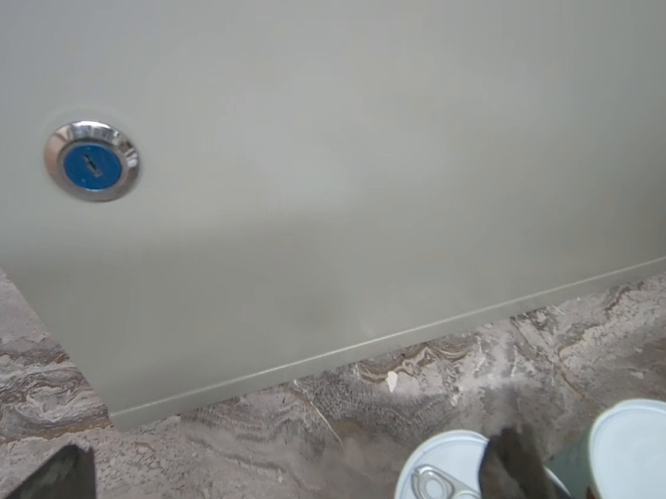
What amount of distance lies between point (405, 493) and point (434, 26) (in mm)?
163

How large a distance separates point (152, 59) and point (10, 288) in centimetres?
28.0

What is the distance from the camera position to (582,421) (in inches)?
10.37

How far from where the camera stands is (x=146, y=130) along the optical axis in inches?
4.48

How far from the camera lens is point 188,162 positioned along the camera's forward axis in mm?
127

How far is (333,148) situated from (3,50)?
0.329 ft

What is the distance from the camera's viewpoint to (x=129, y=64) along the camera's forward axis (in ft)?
0.327

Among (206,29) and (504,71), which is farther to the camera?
(504,71)

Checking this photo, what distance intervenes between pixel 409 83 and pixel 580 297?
254mm

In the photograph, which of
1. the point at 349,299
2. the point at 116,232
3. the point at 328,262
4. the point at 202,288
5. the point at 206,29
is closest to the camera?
the point at 206,29

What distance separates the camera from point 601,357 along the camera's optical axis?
293 millimetres

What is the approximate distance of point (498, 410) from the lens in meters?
0.262

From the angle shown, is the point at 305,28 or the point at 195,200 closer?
the point at 305,28

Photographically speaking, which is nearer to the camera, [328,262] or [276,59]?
[276,59]

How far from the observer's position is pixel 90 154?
10.9cm

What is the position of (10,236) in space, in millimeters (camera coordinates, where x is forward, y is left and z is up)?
(118, 107, 4)

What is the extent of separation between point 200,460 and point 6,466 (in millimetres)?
110

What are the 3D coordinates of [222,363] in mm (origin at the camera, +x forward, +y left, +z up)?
(219, 63, -60)

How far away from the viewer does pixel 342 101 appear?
134 mm

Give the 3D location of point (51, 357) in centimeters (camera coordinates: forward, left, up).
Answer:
(24.9, 19.1, -6.9)

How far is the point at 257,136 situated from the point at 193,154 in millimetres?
22

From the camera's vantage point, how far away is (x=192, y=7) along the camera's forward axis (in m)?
0.097

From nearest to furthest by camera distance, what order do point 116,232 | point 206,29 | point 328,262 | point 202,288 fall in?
point 206,29 < point 116,232 < point 202,288 < point 328,262
